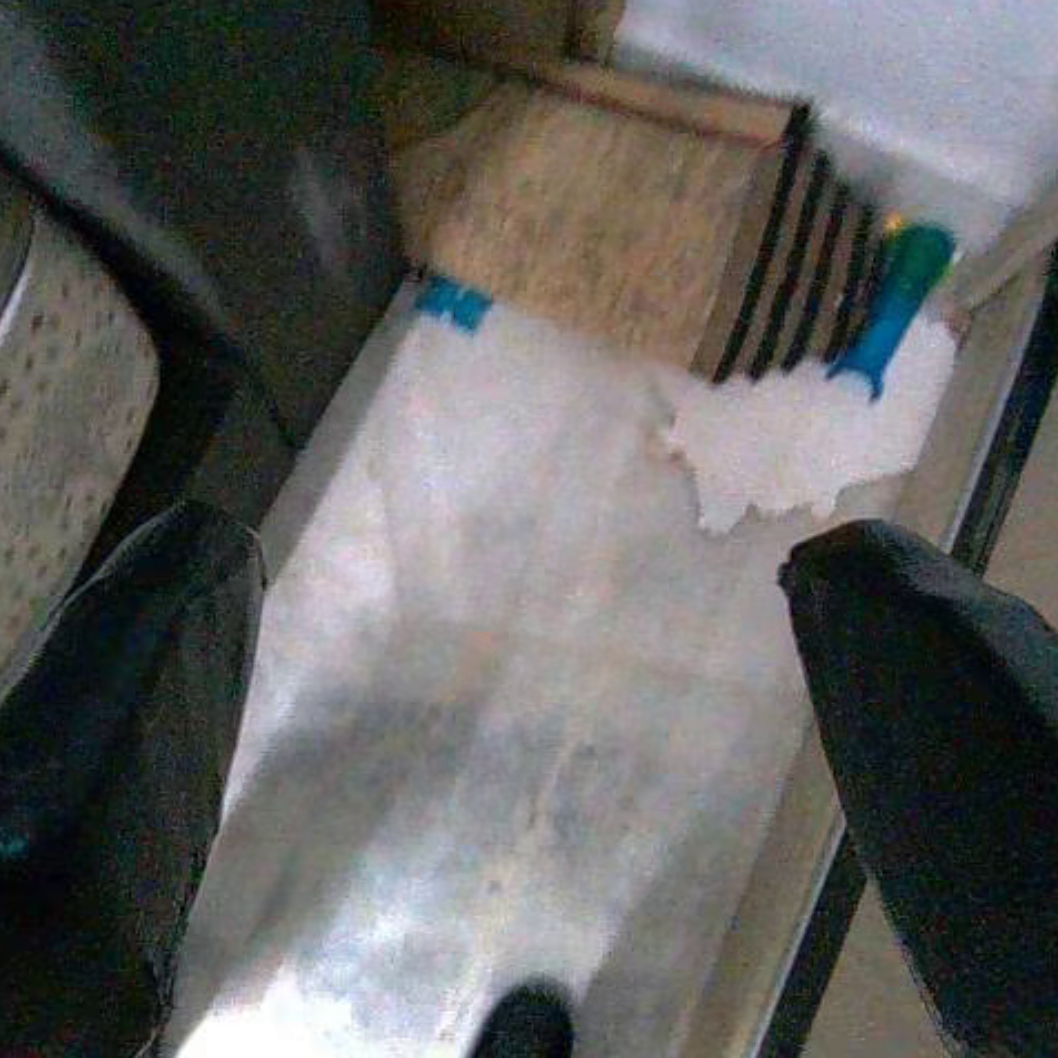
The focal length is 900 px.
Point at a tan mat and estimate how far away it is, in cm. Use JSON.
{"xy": [599, 212], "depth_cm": 72.3}
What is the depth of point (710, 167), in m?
0.728
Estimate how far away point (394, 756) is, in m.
0.698
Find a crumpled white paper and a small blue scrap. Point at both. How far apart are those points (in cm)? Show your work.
Crumpled white paper: pixel (792, 423), depth ≈ 74.7 cm
Small blue scrap: pixel (450, 298), depth ≈ 78.2 cm
Offset across the image ≈ 30.5 cm
Depth offset = 78.2 - 74.7 = 3.5 cm
Total distance = sqrt(offset across the image^2 + depth offset^2) = sqrt(30.5^2 + 3.5^2) = 30.7 cm
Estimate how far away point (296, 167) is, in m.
0.518
